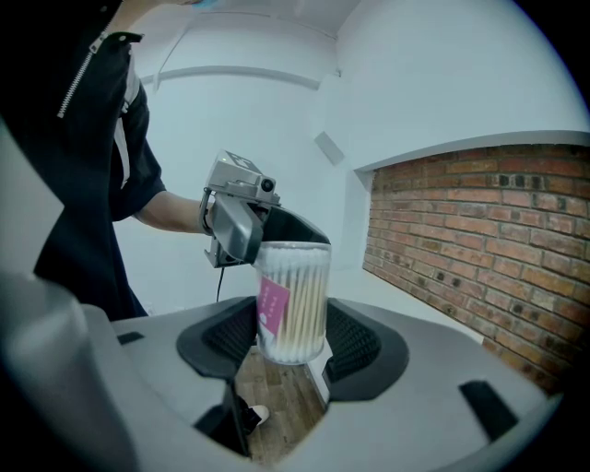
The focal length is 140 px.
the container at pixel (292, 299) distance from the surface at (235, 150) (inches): 37.6
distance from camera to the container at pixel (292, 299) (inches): 2.8
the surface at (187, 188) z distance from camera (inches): 28.8
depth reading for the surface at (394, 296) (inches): 22.1
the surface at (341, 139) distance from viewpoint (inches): 30.2
